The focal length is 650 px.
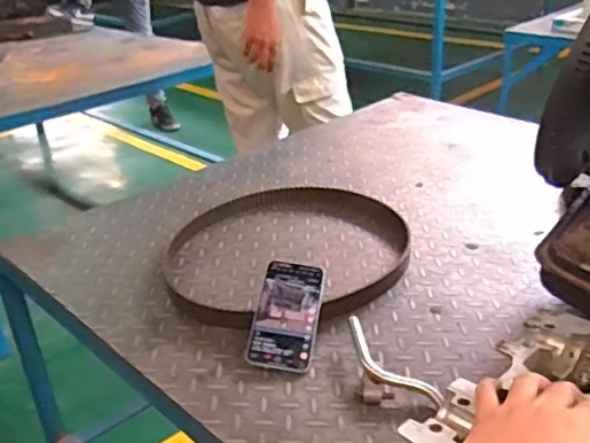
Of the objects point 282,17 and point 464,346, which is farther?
point 282,17

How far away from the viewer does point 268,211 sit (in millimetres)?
1077

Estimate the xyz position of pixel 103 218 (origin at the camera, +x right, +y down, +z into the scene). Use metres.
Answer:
(-0.317, -0.004, 1.079)

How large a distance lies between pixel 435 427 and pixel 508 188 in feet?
2.308

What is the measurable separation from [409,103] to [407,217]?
0.508 metres

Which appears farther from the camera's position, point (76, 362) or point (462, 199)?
point (76, 362)

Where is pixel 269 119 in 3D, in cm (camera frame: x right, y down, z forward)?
(-6.3, -25.3, 164.5)

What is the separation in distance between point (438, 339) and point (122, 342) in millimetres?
386

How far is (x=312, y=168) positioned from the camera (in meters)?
1.228

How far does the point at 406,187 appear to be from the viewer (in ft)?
3.752

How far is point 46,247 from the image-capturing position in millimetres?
1008

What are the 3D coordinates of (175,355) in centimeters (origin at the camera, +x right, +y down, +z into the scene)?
(-14.2, 15.9, 77.0)

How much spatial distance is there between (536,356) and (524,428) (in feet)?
0.506

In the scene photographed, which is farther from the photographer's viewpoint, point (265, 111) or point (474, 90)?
point (474, 90)

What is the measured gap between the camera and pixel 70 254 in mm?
984

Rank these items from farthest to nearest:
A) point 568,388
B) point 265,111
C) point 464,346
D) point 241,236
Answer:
point 265,111 > point 241,236 > point 464,346 > point 568,388

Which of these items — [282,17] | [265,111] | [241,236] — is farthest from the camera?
[265,111]

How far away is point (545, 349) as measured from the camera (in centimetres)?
58.1

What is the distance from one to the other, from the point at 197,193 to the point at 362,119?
1.504ft

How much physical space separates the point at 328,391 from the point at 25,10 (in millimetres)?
2172

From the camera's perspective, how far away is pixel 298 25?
1.479 m

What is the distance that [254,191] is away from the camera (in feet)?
3.770

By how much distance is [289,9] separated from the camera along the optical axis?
4.727ft
